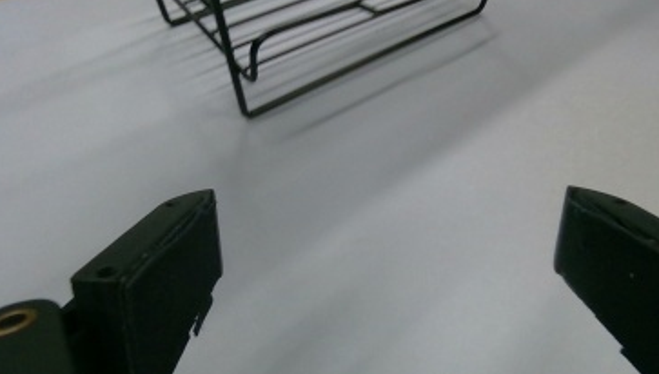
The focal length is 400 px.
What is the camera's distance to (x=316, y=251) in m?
0.18

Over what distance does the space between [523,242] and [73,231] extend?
0.673ft

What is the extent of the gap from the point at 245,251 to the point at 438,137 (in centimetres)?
11.9

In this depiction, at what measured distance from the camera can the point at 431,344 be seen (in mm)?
154

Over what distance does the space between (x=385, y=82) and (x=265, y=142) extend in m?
0.09

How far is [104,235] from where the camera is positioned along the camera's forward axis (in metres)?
0.18

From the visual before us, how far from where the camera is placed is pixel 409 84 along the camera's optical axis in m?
0.24

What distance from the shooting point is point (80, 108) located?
22.4 centimetres

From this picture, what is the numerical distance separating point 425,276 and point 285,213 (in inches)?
2.75

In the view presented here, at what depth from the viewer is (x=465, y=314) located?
16.0cm

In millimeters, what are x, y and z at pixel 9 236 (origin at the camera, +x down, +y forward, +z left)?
(22, 179, 140)

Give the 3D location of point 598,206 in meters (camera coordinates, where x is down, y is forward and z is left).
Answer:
(0.004, 0.079, -0.056)

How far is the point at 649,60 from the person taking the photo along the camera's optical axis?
26.0 centimetres

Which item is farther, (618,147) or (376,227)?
(618,147)

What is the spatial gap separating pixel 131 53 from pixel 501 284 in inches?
9.86

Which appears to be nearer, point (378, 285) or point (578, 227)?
point (578, 227)

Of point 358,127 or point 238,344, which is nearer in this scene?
point 238,344

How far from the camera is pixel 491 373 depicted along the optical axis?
148mm

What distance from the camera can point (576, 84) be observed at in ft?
0.80

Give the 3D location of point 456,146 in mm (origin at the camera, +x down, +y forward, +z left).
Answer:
(-22, 213, -70)

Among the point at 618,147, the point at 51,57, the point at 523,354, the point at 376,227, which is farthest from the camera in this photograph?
the point at 51,57

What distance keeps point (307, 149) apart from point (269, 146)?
0.067 ft

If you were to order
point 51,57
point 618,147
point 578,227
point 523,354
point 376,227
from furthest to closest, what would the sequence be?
point 51,57 → point 618,147 → point 376,227 → point 523,354 → point 578,227
